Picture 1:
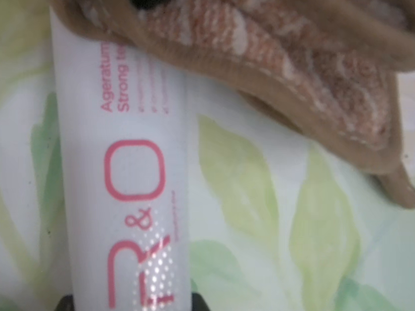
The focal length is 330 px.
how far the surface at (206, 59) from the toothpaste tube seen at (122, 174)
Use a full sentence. The toothpaste tube seen at (122, 174) lies at a distance from the surface at (206, 59) of about 33 millimetres.
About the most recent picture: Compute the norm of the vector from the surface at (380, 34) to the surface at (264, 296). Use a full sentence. The distance from the surface at (380, 34) to the surface at (264, 296) is 78 millimetres.
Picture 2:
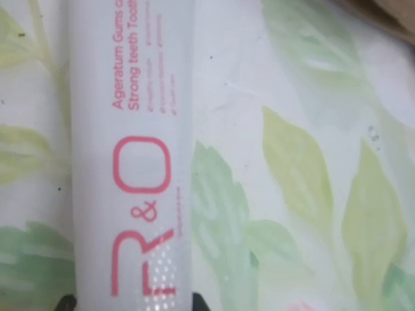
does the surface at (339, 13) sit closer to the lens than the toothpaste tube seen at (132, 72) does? Nope
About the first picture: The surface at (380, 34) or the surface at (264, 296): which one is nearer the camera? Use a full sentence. Of the surface at (380, 34) and the surface at (264, 296), the one in front from the camera's view is the surface at (380, 34).
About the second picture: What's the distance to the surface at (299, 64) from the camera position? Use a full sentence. From the look of it, the surface at (299, 64) is 132 millimetres from the camera.
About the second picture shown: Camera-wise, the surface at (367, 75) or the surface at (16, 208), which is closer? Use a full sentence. Between the surface at (367, 75) and the surface at (16, 208), the lens is nearest to the surface at (16, 208).
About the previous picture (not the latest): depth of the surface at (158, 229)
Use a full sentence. Looking through the camera, the surface at (158, 229) is about 82 millimetres away.
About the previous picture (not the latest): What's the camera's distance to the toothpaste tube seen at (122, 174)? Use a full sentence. Looking through the camera, the toothpaste tube seen at (122, 174) is about 79 millimetres away.
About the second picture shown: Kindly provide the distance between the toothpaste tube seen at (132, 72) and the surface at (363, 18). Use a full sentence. In the real scene, the toothpaste tube seen at (132, 72) and the surface at (363, 18) are separated by 101 millimetres, point to point.
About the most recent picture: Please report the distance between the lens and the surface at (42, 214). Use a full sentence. The distance between the lens and the surface at (42, 214) is 97 millimetres.
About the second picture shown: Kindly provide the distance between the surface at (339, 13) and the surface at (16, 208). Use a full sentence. The distance of the surface at (339, 13) from the surface at (16, 208) is about 136 millimetres.
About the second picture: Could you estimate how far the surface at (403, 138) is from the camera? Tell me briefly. The surface at (403, 138) sits 146 millimetres from the camera.
